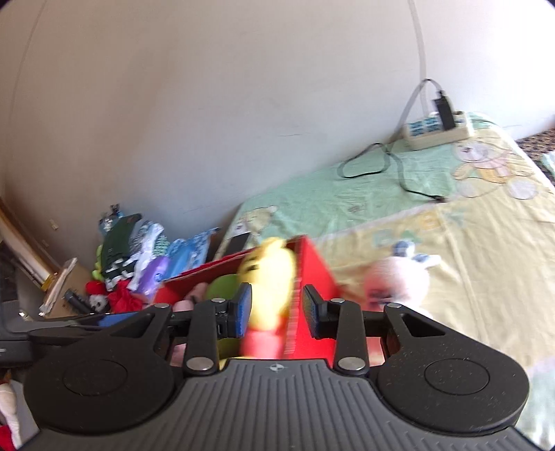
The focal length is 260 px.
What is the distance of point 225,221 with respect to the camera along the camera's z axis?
3.053 ft

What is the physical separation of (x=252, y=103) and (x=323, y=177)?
0.27 m

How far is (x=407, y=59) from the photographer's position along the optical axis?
45.9 cm

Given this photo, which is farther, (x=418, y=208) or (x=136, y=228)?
(x=136, y=228)

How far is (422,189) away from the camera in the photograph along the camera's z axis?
0.43 meters

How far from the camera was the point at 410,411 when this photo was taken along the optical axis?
37mm

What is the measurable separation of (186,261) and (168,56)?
2.021 ft

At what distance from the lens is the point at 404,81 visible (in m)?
0.50

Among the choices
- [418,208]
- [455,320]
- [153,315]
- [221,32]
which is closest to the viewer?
[153,315]

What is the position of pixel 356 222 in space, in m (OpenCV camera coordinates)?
(0.147, -0.004, 0.475)

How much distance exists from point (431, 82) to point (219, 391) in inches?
27.27

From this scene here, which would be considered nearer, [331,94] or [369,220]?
[369,220]

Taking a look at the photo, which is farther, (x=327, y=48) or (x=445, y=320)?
(x=327, y=48)

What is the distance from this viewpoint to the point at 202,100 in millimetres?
638

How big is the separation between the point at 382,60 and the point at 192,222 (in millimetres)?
844

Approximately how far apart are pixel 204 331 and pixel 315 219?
1.625ft

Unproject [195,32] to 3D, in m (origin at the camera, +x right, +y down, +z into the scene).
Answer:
(-0.214, -0.496, 0.506)

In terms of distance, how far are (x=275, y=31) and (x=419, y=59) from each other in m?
0.35

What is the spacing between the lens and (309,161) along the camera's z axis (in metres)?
0.71

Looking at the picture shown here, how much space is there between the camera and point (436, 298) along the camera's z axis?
0.28m

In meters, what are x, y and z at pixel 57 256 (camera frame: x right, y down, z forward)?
(-2.006, 0.292, 1.703)

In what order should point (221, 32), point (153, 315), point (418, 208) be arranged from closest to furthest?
point (153, 315) → point (418, 208) → point (221, 32)

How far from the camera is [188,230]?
1007mm
